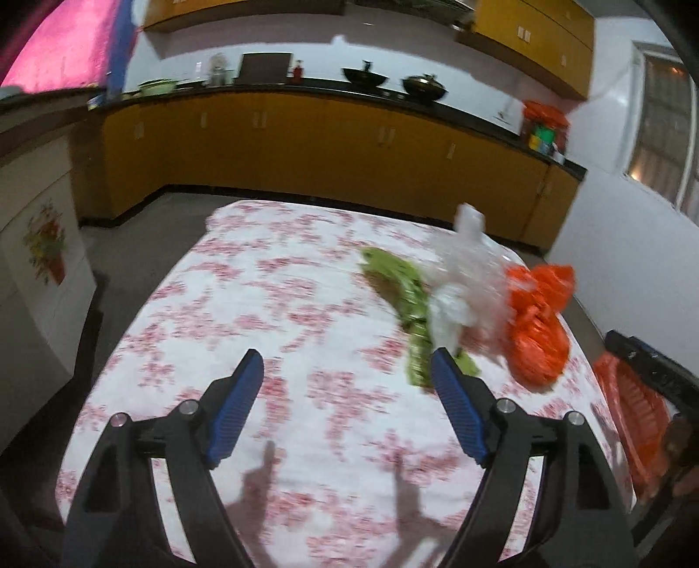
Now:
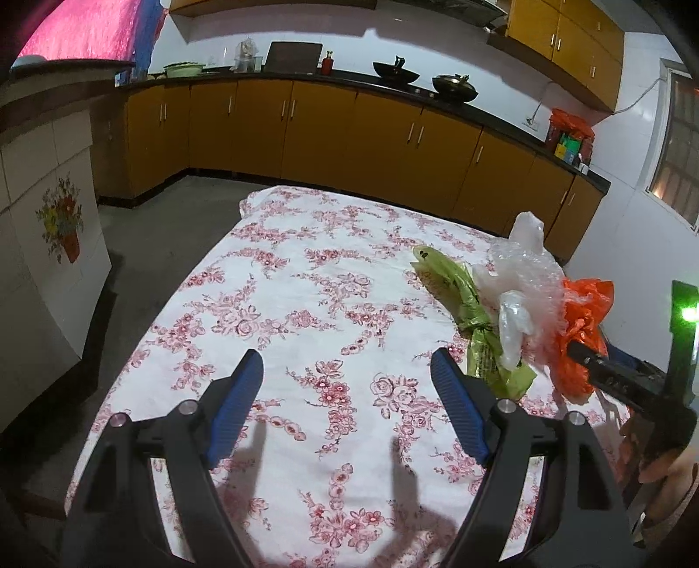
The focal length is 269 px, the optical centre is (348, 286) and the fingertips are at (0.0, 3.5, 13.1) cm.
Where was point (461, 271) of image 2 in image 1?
[409, 268]
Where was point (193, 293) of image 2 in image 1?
[158, 305]
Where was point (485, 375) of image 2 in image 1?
[424, 368]
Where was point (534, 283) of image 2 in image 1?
[474, 274]
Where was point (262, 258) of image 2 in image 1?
[218, 269]
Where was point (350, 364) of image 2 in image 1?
[289, 360]
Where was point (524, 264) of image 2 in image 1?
[464, 256]
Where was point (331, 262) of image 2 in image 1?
[280, 269]
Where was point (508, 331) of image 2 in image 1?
[440, 323]
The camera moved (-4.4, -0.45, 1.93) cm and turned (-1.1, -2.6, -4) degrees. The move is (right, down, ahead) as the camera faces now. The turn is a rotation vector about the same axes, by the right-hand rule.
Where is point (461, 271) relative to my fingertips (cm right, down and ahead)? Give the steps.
Match in image 1: (409, 268)
Lens distortion: too large to triangulate
Estimated depth ≈ 27.3 cm
Right of the camera ≈ 12.3 cm
Down from the camera ≈ -1.6 cm
Offset = (right, down, depth) - fingertips = (12.3, -1.6, 27.3) - (0.0, 3.5, 13.1) = (12.3, -5.1, 14.2) cm
Is that point where the fingertips would close? no
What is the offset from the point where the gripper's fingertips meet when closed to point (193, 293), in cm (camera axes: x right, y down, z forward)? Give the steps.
Match in image 1: (158, 305)
Lens distortion: too large to triangulate
Estimated depth ≈ 21.1 cm
Right of the camera ≈ -13.8 cm
Down from the camera ≈ 0.6 cm
Offset = (right, down, depth) - fingertips = (-13.8, 0.6, 21.1) - (0.0, 3.5, 13.1) = (-13.8, -2.9, 8.0) cm
Is that point where the fingertips would close? no
